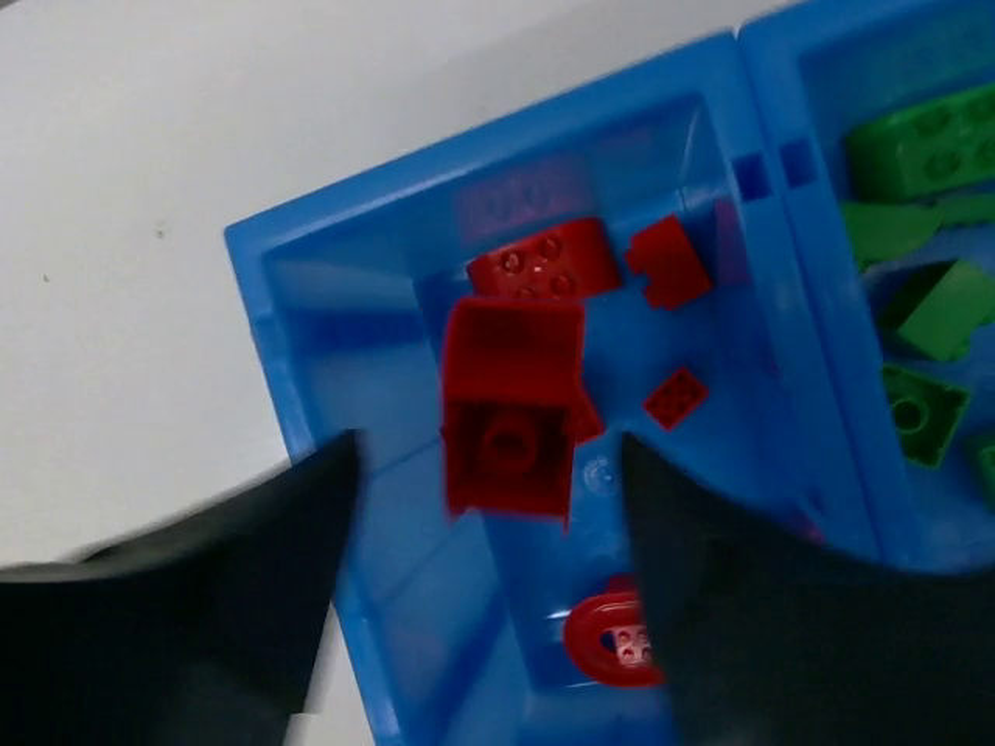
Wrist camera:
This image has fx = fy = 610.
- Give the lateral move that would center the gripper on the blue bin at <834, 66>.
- About 3.5 inches right.
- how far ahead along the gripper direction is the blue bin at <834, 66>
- About 3.2 inches along the axis.
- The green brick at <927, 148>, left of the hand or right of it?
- Confirmed: right.
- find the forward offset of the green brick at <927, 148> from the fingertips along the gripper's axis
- The green brick at <927, 148>: 4.6 inches.
